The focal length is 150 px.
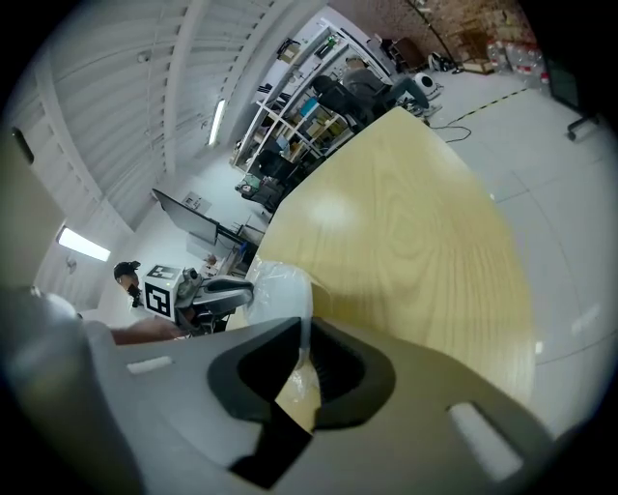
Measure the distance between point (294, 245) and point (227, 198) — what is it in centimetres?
354.9

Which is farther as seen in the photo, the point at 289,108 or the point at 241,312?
the point at 289,108

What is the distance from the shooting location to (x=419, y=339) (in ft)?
0.242

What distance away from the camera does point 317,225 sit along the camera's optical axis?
27.8 centimetres

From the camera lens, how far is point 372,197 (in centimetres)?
19.0

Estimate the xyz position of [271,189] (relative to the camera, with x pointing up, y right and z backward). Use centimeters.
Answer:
(92.8, -62.3, -235.3)

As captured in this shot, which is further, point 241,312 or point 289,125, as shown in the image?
point 289,125

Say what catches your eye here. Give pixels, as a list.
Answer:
- bagged shoe (280,290)

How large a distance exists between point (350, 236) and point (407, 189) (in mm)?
91

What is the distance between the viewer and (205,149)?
3045 millimetres

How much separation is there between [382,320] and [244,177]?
2642 millimetres

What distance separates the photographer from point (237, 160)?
3.341 m

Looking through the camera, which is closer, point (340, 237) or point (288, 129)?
point (340, 237)

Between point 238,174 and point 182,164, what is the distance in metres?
1.480

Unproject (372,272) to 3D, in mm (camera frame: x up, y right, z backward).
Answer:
(-27, 62, -135)

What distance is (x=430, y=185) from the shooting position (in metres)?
0.122

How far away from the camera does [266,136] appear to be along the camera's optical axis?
8.738 feet

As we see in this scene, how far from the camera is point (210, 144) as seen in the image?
254.9 cm
